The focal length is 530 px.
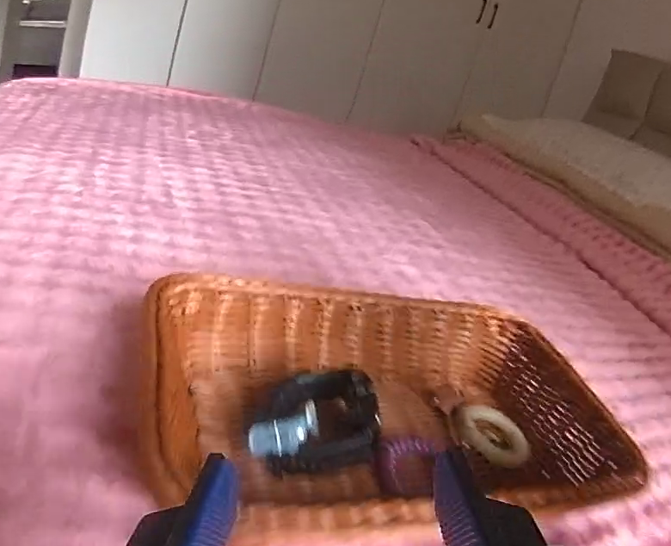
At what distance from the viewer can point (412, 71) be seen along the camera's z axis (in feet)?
7.034

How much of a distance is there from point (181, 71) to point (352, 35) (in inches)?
27.14

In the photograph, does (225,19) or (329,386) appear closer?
(329,386)

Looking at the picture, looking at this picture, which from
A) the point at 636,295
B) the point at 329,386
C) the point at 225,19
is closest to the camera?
the point at 329,386

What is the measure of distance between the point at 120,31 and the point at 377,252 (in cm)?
167.0

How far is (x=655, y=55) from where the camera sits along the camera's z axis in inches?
68.72

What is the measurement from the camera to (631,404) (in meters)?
0.463

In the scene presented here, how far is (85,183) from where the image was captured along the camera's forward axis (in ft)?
1.826

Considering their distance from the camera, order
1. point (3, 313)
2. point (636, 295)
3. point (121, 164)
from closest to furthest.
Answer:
1. point (3, 313)
2. point (121, 164)
3. point (636, 295)

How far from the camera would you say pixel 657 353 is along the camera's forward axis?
2.005 feet

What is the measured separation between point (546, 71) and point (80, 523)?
2620 mm

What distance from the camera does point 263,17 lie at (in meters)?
1.871

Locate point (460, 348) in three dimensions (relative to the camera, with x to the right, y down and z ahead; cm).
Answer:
(9.5, 5.6, 39.3)

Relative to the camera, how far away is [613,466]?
28.4 cm

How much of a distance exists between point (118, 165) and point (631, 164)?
1143 mm

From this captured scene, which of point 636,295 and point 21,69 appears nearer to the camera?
point 636,295

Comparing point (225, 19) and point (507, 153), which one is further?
point (225, 19)

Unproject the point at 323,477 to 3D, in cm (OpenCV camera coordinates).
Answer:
(-0.6, 10.4, 25.6)

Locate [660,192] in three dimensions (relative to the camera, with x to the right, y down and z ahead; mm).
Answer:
(740, -204, 1044)

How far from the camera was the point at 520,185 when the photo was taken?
122.2 centimetres

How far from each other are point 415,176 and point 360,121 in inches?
47.91

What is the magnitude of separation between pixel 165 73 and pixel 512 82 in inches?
60.10

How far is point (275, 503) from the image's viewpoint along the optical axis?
0.240 metres
